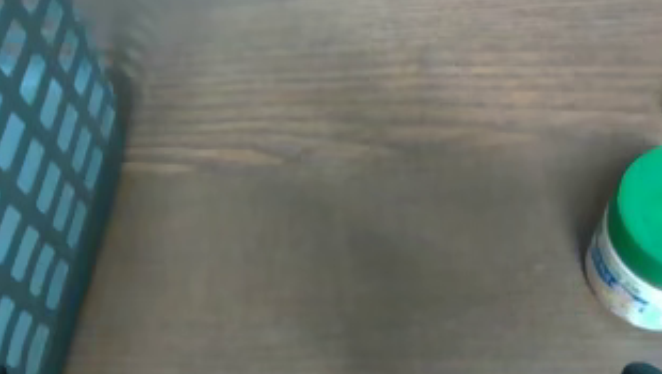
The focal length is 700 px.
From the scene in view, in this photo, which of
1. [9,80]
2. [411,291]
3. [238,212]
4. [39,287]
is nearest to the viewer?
[9,80]

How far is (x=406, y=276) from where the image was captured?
40.5 centimetres

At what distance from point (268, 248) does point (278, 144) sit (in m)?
0.074

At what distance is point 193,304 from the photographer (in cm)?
41.5

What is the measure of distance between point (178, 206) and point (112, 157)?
0.052 m

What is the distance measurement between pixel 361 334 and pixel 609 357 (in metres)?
0.130

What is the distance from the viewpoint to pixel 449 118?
449mm

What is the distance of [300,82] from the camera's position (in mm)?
479

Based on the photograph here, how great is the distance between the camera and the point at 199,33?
1.680 feet

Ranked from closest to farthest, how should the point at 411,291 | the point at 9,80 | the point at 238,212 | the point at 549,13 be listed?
the point at 9,80, the point at 411,291, the point at 238,212, the point at 549,13

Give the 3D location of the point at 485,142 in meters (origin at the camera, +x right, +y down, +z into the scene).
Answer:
(0.096, -0.029, 0.438)

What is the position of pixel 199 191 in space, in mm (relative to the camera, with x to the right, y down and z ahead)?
(-86, 2, 450)

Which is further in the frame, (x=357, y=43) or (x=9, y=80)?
(x=357, y=43)

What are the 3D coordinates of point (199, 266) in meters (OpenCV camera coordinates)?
(-0.081, 0.048, 0.426)

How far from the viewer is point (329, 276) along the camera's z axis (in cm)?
41.1

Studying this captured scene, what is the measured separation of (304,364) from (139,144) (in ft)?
0.630

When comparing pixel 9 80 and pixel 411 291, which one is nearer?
pixel 9 80

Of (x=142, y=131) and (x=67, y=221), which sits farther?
(x=142, y=131)

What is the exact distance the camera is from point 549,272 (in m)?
0.395

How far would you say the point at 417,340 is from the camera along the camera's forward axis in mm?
387

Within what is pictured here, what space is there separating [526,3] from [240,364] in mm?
308

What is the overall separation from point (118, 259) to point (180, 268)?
0.042 m

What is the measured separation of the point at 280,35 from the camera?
500mm
